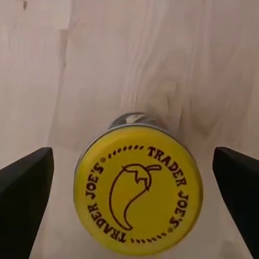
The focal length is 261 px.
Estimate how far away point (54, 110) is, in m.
0.203
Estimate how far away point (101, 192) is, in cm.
9.0
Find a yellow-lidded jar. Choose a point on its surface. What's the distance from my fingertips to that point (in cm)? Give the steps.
Where the fingertips would meet: at (132, 162), depth ≈ 11.0 cm
Yellow-lidded jar: at (138, 199), depth ≈ 9.0 cm
Ahead = object depth − fingertip depth = 9.0 − 11.0 = -2.0 cm
Right of the fingertips ≈ 0.0 cm
Down from the fingertips ≈ 0.9 cm
Total distance = √(ahead² + right² + down²) = √((-2.0)² + 0.0² + 0.9²) = 2.2 cm
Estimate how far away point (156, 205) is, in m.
0.090
